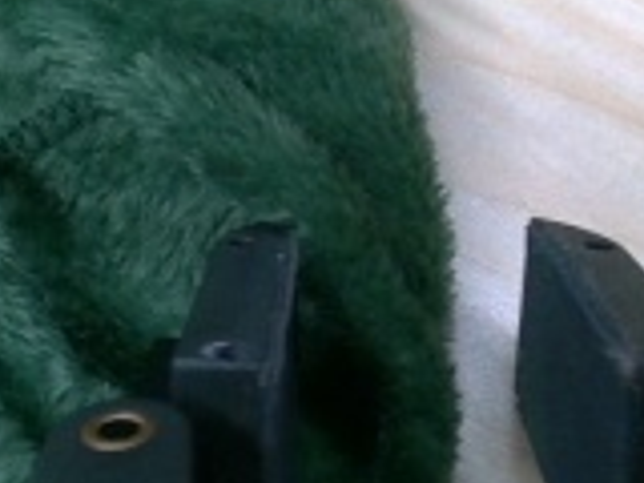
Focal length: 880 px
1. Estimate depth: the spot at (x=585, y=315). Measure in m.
Depth: 0.08 m.
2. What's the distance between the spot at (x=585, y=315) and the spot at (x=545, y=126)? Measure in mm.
62 mm
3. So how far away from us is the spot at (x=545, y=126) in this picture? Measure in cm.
That's 13 cm.
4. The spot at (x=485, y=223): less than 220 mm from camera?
Yes.
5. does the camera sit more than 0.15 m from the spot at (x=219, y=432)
No.
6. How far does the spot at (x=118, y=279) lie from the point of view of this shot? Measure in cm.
Maybe 9 cm.
